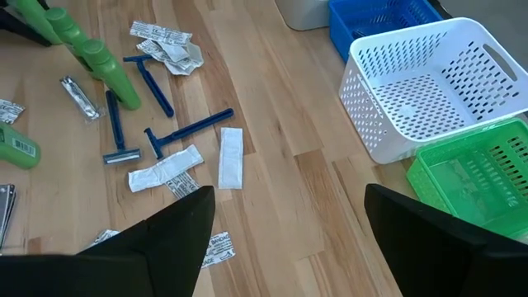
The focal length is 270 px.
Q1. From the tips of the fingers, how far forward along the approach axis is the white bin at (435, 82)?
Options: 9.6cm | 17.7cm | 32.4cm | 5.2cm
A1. 32.4cm

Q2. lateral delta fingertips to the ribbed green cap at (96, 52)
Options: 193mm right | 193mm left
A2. 193mm left

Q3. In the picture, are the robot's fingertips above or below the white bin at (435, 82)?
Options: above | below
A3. below

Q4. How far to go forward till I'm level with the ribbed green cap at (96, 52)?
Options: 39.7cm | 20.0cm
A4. 20.0cm

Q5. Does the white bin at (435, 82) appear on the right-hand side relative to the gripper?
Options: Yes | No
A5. Yes

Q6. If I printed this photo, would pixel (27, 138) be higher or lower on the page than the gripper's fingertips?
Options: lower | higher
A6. higher

